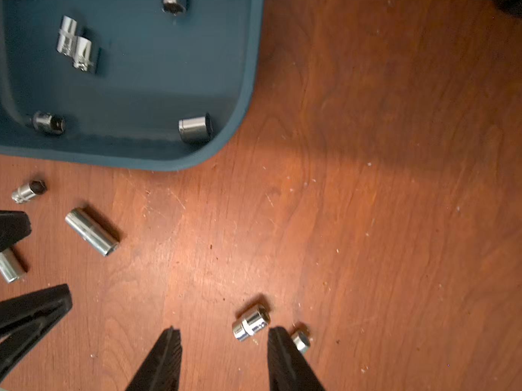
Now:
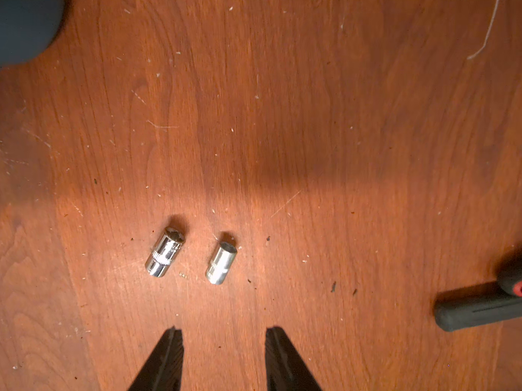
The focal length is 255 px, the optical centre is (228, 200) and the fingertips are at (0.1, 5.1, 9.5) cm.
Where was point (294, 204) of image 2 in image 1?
[370, 324]
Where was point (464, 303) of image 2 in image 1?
out of view
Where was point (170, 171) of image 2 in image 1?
[274, 261]
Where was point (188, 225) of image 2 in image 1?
[274, 306]
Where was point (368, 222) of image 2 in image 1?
[429, 361]
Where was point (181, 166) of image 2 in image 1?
[285, 261]
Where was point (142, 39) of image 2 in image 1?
[288, 160]
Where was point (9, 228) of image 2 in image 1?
[129, 254]
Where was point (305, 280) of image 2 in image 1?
[358, 386]
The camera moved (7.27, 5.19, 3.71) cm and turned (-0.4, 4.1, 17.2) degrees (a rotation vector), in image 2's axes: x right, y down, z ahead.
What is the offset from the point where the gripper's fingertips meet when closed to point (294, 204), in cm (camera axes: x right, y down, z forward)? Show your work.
Same point in image 1: (370, 324)
Lens distortion: small
With the camera's turn undone = (370, 324) rotated by (0.4, -4.1, -17.2) degrees = (375, 274)
Shift in x = 375 − 294 = 81 px
Pixels from centre = 375 − 228 = 147 px
Depth = (focal length × move right − pixels from centre × move ahead) / shift = (255 × 7.27 − 147 × 3.71) / 81 = (1853.85 − 545.37) / 81 = 1308.48 / 81 = 16.2 cm
Right of the camera = (x − centre x) × depth / focal length = (294 − 228) × 16.2 / 255 = 4.2 cm
Down from the camera = (y − centre y) × depth / focal length = (204 − 200) × 16.2 / 255 = 0.3 cm
From the fingertips = (right, down, depth) − fingertips = (4.2, 0.3, 16.2) − (0.1, 5.1, 9.5) = (4.1, -4.8, 6.7) cm
Between the fingers? no
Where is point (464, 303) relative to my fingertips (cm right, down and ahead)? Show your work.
Same point in image 1: out of view, so can't triangulate
Depth ≈ 16.7 cm
Right of the camera ≈ 15.5 cm
Down from the camera ≈ 6.3 cm
From the fingertips = (right, down, depth) − fingertips = (15.5, 6.3, 16.7) − (0.1, 5.1, 9.5) = (15.4, 1.2, 7.2) cm
Between the fingers? no
